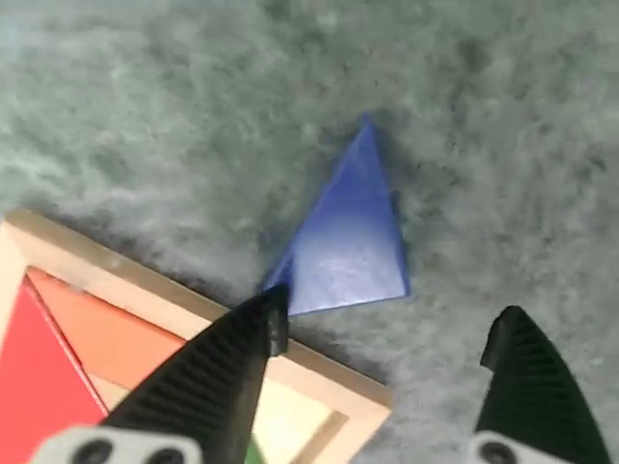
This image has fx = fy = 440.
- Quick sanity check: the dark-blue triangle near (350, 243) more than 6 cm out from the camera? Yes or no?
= yes
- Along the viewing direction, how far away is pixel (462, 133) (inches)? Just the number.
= 4
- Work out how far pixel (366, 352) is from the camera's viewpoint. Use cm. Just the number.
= 14
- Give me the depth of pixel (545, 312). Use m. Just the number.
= 0.13
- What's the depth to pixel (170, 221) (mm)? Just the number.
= 124
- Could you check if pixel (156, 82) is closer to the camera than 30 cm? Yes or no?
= yes
